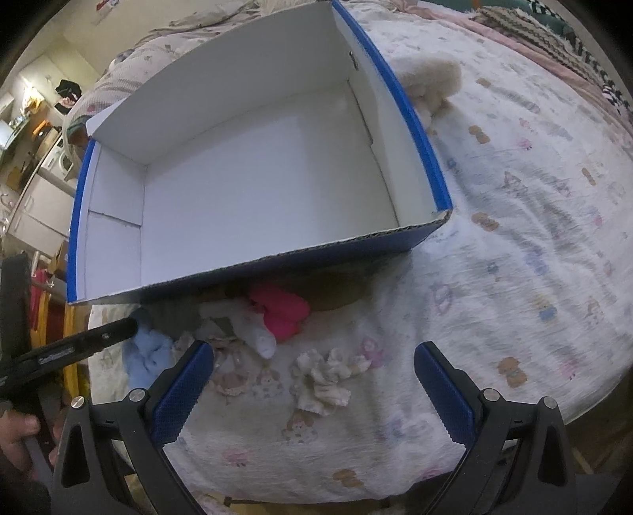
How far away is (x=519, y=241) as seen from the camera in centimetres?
16.2

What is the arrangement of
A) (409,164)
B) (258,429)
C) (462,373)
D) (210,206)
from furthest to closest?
(210,206)
(258,429)
(409,164)
(462,373)

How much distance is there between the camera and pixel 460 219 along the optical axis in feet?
0.623

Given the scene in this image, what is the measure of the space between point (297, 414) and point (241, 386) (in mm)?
57

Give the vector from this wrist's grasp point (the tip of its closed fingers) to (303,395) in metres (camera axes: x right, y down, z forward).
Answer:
(-0.009, 0.053, 0.036)

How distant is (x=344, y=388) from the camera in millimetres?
171

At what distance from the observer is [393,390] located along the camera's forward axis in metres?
0.161

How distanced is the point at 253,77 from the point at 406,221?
227mm

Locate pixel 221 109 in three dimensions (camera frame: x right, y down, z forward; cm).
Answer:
(-11.7, -20.6, 23.7)

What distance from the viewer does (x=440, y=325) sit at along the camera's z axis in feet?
0.545

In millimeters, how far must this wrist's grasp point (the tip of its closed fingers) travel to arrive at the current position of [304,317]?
61

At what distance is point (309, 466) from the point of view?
0.156 metres

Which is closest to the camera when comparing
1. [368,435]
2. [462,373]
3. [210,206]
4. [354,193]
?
[462,373]

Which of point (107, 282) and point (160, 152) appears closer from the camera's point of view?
point (107, 282)

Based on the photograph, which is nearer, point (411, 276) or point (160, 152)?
point (411, 276)

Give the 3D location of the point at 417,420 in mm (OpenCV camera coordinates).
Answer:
(78, 111, 149)

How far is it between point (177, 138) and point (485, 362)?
1.424 ft

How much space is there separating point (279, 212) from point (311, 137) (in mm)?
90

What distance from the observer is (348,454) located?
0.153 metres

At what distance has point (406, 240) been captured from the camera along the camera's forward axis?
0.410 ft

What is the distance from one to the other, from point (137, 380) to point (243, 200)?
0.214 m

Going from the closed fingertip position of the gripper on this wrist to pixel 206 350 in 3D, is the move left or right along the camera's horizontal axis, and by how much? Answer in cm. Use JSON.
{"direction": "left", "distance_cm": 5.2}

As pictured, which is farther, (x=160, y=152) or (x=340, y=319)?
(x=160, y=152)

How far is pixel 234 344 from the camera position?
0.210m

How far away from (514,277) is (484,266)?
1.26 inches

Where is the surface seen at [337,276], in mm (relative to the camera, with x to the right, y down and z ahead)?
(19, 2, 204)

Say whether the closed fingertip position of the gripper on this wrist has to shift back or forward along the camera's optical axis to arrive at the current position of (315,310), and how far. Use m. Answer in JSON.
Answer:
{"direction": "forward", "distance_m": 0.071}
